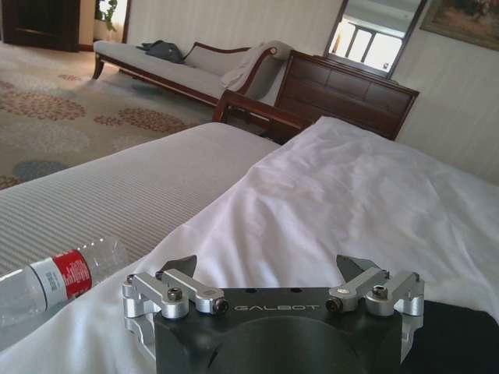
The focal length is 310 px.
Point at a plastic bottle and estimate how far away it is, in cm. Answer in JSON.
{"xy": [49, 282], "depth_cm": 37.8}
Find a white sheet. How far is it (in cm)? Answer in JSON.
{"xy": [344, 190], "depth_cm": 64.9}
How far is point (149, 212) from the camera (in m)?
0.673
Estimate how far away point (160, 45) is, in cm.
333.9
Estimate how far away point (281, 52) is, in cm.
263.7
